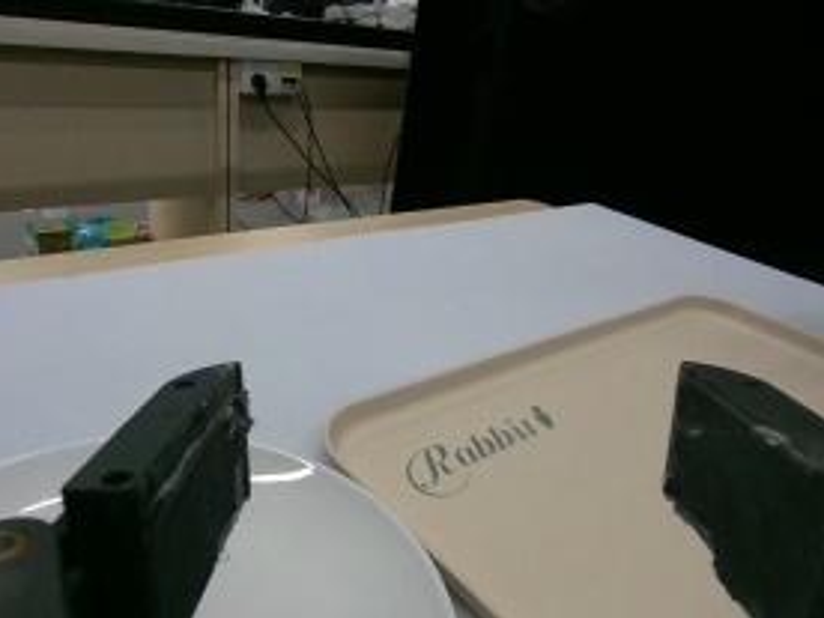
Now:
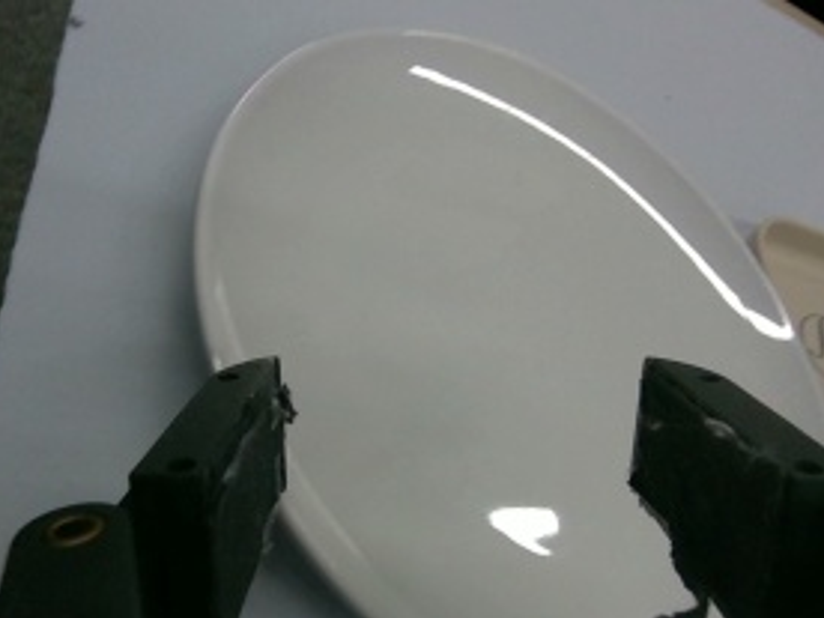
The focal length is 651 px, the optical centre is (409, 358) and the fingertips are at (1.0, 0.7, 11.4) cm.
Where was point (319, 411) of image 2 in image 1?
out of view
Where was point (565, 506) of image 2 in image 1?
out of view
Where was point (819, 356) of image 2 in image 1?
[433, 483]
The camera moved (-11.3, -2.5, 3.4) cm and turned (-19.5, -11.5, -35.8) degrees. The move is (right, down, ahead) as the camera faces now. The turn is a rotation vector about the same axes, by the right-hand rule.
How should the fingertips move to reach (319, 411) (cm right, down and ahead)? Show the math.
Match in image 1: out of view, so can't triangulate
Depth by eye: about 14.8 cm
Right of the camera = (x - centre x) * depth / focal length = (319 - 409) * 14.8 / 651 = -2.0 cm
Down from the camera = (y - centre y) * depth / focal length = (411 - 358) * 14.8 / 651 = 1.2 cm
From the fingertips = (right, down, depth) - fingertips = (-2.0, 1.2, 14.8) - (1.0, 0.7, 11.4) = (-3.0, 0.5, 3.4) cm
If I closed now, would that point be between the fingertips? no
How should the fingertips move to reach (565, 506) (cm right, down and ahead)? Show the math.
Match in image 1: out of view, so can't triangulate
Depth by eye: about 17.1 cm
Right of the camera = (x - centre x) * depth / focal length = (565 - 409) * 17.1 / 651 = 4.1 cm
Down from the camera = (y - centre y) * depth / focal length = (506 - 358) * 17.1 / 651 = 3.9 cm
From the fingertips = (right, down, depth) - fingertips = (4.1, 3.9, 17.1) - (1.0, 0.7, 11.4) = (3.1, 3.2, 5.7) cm
If I closed now, would that point be between the fingertips? no
